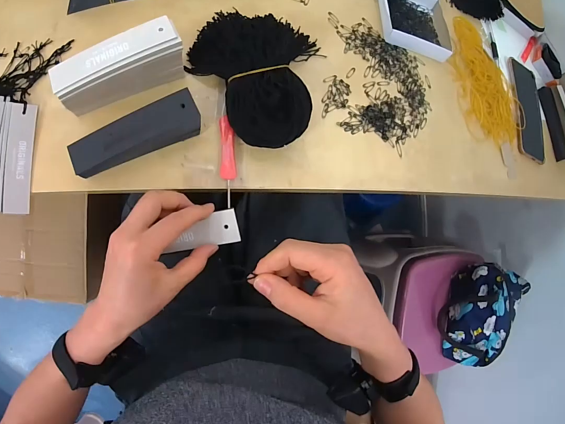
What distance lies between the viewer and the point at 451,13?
0.386 m

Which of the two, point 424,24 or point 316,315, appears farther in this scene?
point 424,24

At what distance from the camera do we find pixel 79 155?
24.2 centimetres

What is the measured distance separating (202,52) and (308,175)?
168 millimetres

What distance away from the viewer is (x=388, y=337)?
0.835 feet

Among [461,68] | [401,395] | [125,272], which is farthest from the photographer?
[461,68]

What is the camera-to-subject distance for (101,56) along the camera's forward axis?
23.0 cm

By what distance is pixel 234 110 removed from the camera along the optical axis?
0.938 ft

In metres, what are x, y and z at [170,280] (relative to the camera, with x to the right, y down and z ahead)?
(-0.094, 0.059, 0.258)

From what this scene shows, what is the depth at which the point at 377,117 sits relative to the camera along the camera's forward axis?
33.9cm

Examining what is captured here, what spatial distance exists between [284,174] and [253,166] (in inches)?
1.27

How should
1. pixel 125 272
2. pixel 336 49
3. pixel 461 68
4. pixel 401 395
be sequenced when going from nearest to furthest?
1. pixel 125 272
2. pixel 401 395
3. pixel 336 49
4. pixel 461 68

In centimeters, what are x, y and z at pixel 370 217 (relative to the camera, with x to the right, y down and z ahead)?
(30.7, 1.9, 108.3)

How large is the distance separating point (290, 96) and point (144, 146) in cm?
14.1

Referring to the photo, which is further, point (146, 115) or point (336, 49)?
point (336, 49)

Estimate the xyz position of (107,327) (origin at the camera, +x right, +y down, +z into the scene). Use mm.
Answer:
(-147, 102, 234)

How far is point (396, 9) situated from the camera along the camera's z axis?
35.9cm

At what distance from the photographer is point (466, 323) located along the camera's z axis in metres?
0.568

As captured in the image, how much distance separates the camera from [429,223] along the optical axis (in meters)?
1.067

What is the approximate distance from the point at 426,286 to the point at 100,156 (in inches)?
25.62

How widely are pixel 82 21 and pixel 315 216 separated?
15.63 inches

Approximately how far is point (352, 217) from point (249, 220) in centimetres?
63.3

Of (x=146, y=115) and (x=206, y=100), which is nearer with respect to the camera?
(x=146, y=115)
